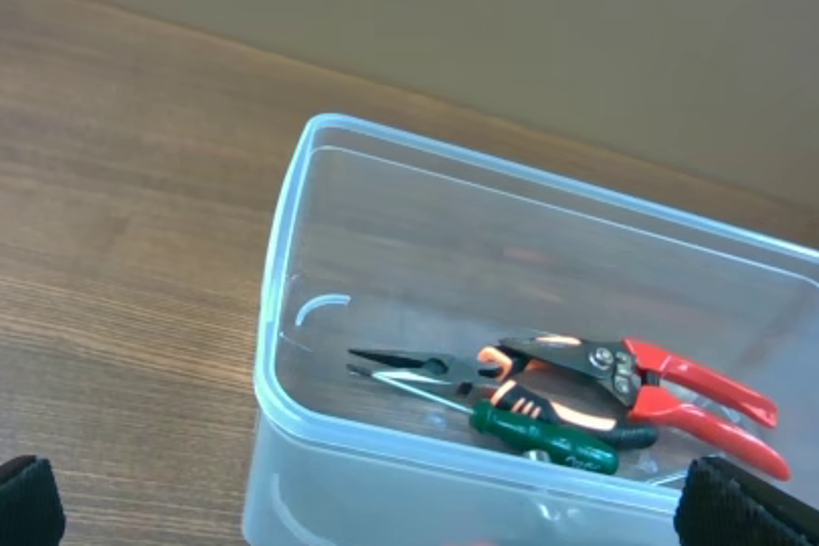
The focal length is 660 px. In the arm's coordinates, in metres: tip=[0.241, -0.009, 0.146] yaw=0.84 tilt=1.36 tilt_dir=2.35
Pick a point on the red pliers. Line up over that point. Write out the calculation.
Red pliers: at (627, 365)
Spot straight below the gripper: below the picture
Gap right in the picture ~ 0.187 m
Gap up in the picture ~ 0.192 m
Picture right, in the arm's axes = (cos(yaw), sin(yaw)) = (cos(0.84), sin(0.84)) = (0.667, 0.745)
Picture up, in the arm's axes = (-sin(yaw), cos(yaw)) = (-0.745, 0.667)
Move = gap right * picture right + gap up * picture up = 0.187 * (0.667, 0.745) + 0.192 * (-0.745, 0.667) = (-0.018, 0.267) m
Goal = tip + move = (0.241, -0.009) + (-0.018, 0.267) = (0.223, 0.258) m
Distance to move = sqrt((-0.018)**2 + 0.267**2) = 0.268 m
Lined up before the move (within 0.02 m)? 0.268 >= 0.02, so no
